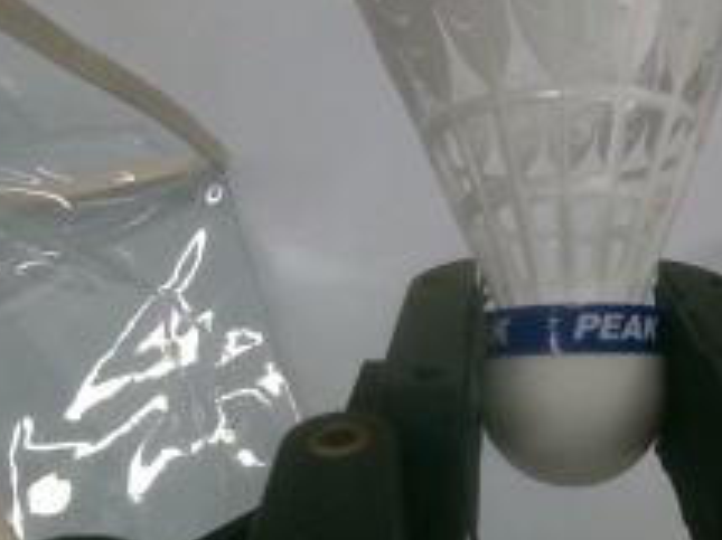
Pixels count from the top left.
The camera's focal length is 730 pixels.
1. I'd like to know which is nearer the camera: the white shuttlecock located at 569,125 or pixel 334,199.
the white shuttlecock located at 569,125
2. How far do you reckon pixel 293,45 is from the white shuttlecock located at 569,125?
28.9 centimeters
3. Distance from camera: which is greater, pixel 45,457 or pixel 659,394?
pixel 45,457
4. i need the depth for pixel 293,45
35.1 centimeters
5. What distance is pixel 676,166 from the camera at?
8.4 centimeters
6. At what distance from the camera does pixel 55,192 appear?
31.7 centimeters
